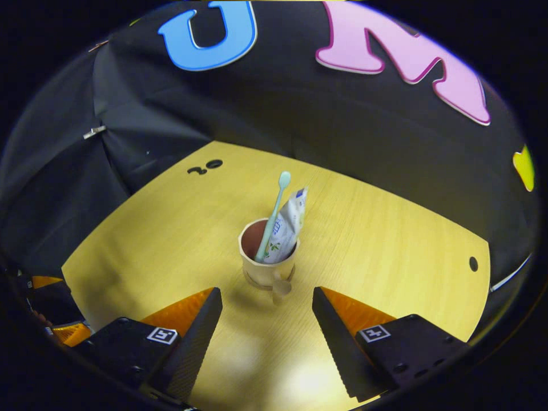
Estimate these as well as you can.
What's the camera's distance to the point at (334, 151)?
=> Depth: 42.9cm.
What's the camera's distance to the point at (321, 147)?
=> Depth: 43.9cm.
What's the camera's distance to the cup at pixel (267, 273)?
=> Depth: 23.1cm.
